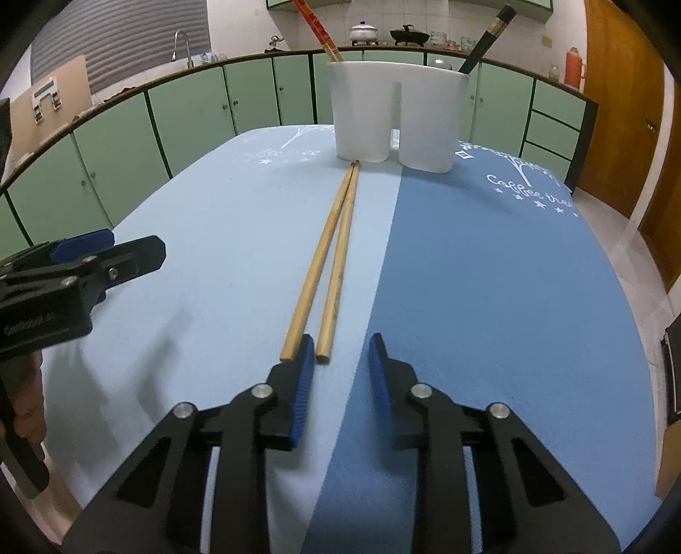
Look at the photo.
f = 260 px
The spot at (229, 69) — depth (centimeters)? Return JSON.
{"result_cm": 105.8}

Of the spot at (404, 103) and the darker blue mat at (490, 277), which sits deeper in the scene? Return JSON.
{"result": "spot at (404, 103)"}

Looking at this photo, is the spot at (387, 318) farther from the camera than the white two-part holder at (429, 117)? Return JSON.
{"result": false}

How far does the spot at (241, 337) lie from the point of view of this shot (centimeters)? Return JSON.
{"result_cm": 13.5}

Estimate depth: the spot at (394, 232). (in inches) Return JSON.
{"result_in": 7.6}

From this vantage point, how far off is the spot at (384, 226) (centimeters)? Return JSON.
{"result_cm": 19.8}

